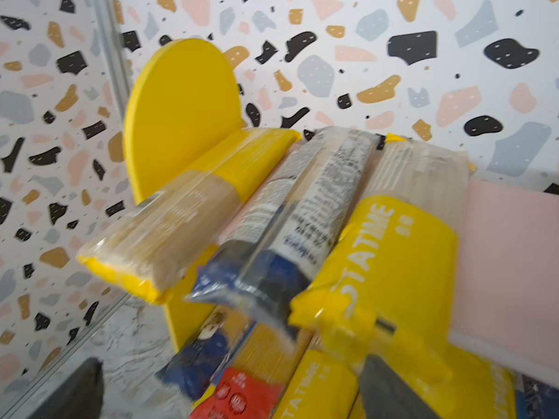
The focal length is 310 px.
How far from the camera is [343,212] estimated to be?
0.902ft

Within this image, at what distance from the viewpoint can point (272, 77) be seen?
505mm

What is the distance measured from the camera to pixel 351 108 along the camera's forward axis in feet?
1.596

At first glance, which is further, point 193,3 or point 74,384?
point 193,3

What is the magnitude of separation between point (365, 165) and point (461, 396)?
0.976 feet

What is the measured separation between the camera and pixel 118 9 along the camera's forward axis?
540 millimetres

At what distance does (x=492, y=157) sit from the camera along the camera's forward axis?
1.483ft

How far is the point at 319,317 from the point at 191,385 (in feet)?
0.951

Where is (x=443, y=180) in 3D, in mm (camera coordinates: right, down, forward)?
(138, -24, 295)

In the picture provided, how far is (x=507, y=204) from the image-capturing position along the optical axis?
0.322 metres

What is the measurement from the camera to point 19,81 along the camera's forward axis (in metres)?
0.455

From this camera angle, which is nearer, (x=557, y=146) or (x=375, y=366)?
(x=375, y=366)

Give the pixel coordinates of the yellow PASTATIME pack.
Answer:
[378,264]

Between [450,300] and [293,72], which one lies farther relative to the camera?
[293,72]

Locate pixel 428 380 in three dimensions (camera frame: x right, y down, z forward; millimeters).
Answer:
(75, 83, 181)

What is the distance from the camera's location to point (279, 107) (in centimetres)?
52.7

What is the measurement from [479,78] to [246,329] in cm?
44.0

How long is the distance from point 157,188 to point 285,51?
0.293m
